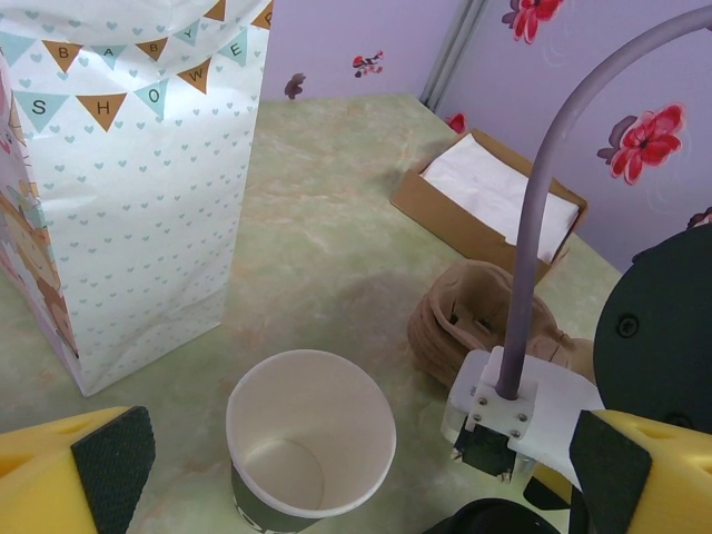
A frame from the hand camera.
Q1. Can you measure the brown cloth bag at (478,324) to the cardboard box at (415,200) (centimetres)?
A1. 19.6 cm

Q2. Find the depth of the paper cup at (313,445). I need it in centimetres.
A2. 31.8 cm

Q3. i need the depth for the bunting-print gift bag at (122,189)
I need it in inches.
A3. 8.0 in

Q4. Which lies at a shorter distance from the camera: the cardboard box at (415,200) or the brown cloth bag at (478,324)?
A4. the brown cloth bag

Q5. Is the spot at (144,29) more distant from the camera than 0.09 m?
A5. yes

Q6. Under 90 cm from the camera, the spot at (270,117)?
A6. yes

